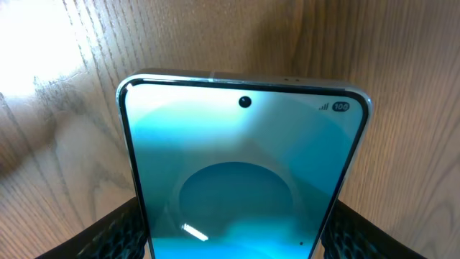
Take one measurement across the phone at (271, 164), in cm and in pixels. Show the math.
Physical span ≈ 7.2 cm
Endpoints: (131, 164), (350, 164)
Apparent span = 350 - 131 = 219 px
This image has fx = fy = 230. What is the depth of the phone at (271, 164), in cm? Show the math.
Distance from the camera = focal length × physical span / apparent span = 230 × 7.2 / 219 = 7.6 cm
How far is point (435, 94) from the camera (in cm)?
27.6
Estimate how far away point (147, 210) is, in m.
0.087
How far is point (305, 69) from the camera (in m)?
0.231
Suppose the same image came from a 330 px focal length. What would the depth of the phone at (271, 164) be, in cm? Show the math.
Distance from the camera = focal length × physical span / apparent span = 330 × 7.2 / 219 = 10.8 cm
